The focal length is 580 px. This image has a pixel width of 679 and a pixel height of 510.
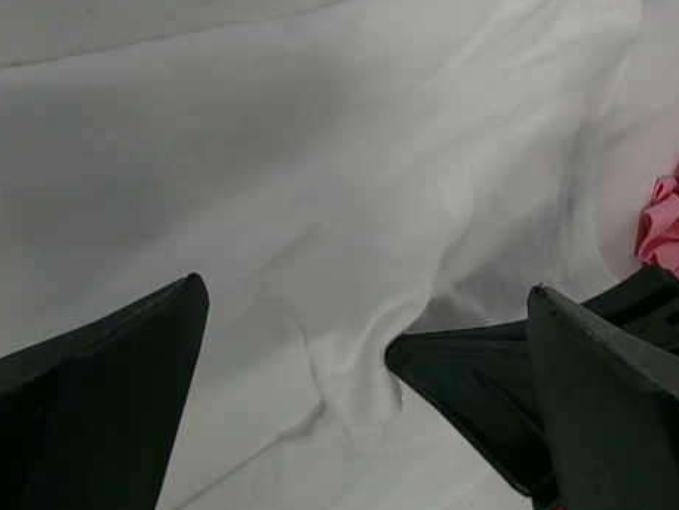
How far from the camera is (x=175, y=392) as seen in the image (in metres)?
0.135

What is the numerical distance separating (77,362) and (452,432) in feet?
0.877

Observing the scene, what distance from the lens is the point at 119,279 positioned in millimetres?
184

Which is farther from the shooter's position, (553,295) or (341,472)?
(341,472)

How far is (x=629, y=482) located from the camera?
0.084m

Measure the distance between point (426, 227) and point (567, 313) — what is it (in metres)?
0.147

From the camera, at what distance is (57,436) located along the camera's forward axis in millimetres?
89

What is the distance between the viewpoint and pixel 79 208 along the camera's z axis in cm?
17.0

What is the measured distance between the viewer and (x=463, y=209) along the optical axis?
274 millimetres

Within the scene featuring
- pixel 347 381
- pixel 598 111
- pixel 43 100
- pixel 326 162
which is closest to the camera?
pixel 43 100

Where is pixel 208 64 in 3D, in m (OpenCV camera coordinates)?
(-0.040, -0.059, 0.179)

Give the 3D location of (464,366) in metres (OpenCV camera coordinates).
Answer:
(0.051, 0.045, 0.235)

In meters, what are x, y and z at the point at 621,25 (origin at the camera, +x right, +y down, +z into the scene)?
(0.143, -0.116, 0.277)

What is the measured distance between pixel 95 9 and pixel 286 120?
0.222 ft

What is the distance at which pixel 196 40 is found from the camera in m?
0.175

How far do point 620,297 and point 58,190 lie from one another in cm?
20.9

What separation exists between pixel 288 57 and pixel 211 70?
0.028 meters

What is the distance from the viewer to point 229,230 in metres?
0.201

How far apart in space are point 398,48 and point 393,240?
3.16 inches

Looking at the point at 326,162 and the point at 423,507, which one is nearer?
the point at 326,162

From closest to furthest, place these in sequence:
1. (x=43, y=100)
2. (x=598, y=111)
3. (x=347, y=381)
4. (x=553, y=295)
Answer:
1. (x=553, y=295)
2. (x=43, y=100)
3. (x=347, y=381)
4. (x=598, y=111)

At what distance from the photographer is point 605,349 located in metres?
0.097

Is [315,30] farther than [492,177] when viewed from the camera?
No
